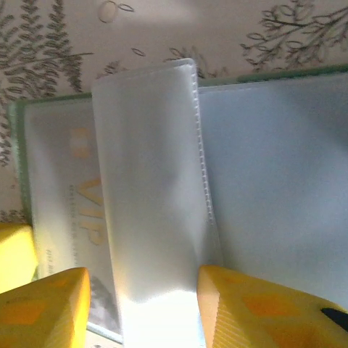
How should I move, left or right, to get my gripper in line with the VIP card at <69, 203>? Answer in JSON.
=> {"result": "left"}
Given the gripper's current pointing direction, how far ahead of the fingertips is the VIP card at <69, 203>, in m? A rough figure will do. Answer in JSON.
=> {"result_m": 0.03}
